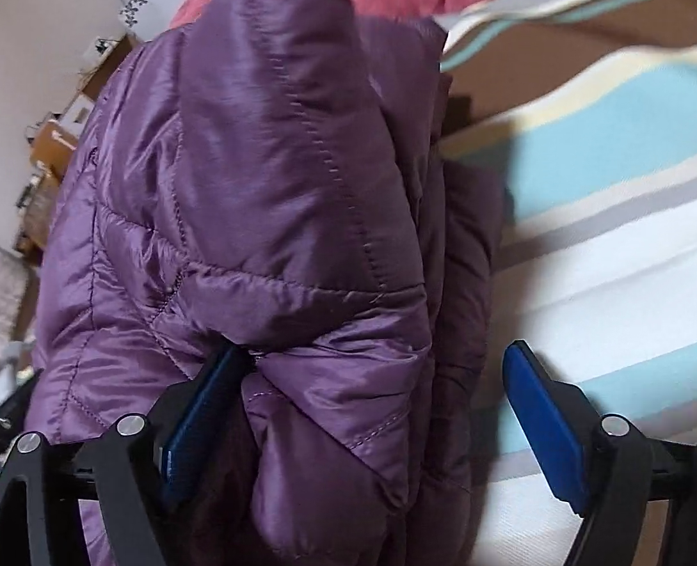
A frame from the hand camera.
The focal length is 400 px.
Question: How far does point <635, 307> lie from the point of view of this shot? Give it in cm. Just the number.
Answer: 10.1

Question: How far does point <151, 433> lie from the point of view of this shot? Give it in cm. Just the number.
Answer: 7.1

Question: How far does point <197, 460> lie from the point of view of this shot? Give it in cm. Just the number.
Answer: 7.5

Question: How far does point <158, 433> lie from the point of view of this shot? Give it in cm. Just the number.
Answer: 7.2

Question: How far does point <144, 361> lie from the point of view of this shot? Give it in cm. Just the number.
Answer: 11.5

